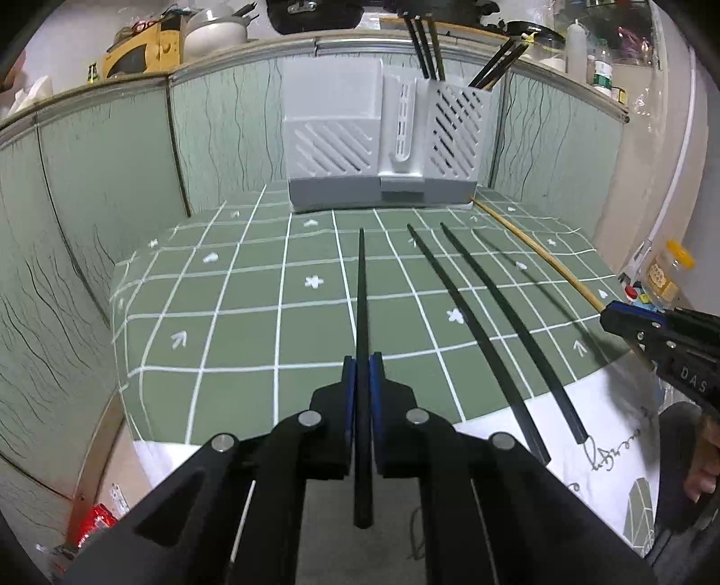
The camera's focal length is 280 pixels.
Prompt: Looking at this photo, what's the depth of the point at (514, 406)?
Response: About 13 centimetres.

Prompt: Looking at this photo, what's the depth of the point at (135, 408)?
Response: About 12 centimetres.

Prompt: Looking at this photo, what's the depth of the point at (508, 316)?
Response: About 18 centimetres.

